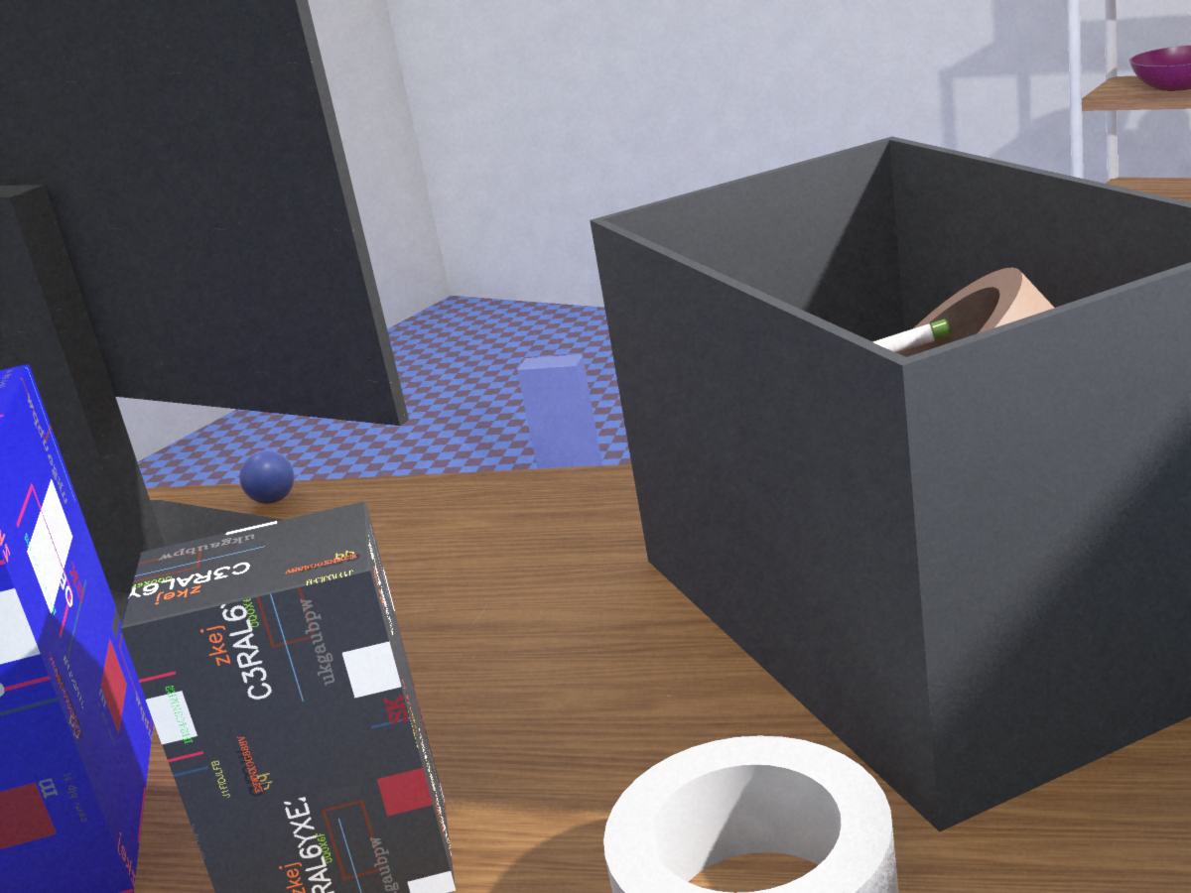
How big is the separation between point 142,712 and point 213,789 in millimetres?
208

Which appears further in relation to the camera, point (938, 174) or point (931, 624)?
point (938, 174)

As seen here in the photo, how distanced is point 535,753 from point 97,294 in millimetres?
391

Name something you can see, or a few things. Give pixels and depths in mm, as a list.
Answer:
- box (290,708): 567 mm

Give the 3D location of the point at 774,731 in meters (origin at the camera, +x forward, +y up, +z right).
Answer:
(0.684, -0.141, 0.089)

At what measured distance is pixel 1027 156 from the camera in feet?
10.340

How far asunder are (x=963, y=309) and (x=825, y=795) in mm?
266

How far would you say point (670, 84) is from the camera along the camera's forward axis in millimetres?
3629

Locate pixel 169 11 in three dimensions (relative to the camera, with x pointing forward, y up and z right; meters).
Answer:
(0.703, 0.221, -0.217)

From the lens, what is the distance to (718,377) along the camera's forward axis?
67.2 centimetres

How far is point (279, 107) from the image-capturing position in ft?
2.271

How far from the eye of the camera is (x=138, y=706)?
756mm

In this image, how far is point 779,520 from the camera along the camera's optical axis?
65.7cm

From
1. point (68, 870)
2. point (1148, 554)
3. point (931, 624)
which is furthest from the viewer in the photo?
point (68, 870)

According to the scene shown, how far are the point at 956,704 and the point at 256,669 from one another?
0.289 meters

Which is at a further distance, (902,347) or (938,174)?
(938,174)

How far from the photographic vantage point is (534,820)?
65.3 centimetres

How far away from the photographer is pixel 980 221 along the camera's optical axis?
0.766 m
